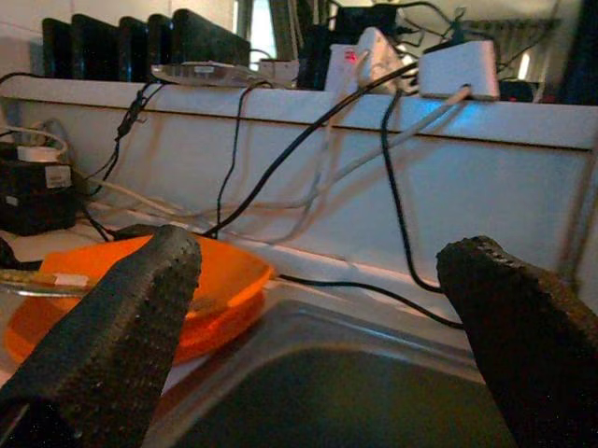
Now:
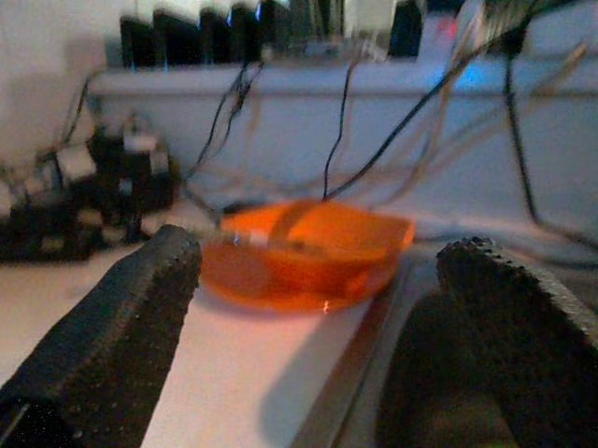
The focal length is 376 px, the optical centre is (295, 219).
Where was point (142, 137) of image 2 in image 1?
[41, 148]
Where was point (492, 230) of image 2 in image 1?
[385, 279]
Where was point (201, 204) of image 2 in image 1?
[99, 227]
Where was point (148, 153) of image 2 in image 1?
[44, 166]
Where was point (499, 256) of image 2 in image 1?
on the gripper
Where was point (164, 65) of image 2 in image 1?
[81, 72]
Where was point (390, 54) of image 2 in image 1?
[298, 80]
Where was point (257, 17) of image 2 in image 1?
[171, 28]
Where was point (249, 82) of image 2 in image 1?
[148, 98]
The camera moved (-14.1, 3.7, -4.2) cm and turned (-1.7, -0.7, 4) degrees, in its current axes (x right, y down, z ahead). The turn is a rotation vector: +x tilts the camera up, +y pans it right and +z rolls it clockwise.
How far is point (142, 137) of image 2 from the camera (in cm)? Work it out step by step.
Same point in image 1: (41, 148)
Lens distortion: small
With the camera's turn undone = (41, 148) rotated by (1.7, 0.7, -4) degrees = (42, 155)
Shift in x = 42 − 142 = -100 px
Pixels from centre = 42 − 295 = -253 px
Depth = (focal length × move right − pixels from centre × move ahead) / shift = (376 × (-14.1) − (-253) × (-4.2)) / (-100) = (-5301.6 − 1062.6) / (-100) = -6364.2 / (-100) = 63.6 cm
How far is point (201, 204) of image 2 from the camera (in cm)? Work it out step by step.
Same point in image 1: (99, 227)
Lens distortion: small
With the camera's turn undone = (99, 227) rotated by (1.7, 0.7, -4) degrees = (106, 229)
Shift in x = 106 − 201 = -95 px
Pixels from centre = 106 − 295 = -189 px
Depth = (focal length × move right − pixels from centre × move ahead) / shift = (376 × (-14.1) − (-189) × (-4.2)) / (-95) = (-5301.6 − 793.8) / (-95) = -6095.4 / (-95) = 64.2 cm
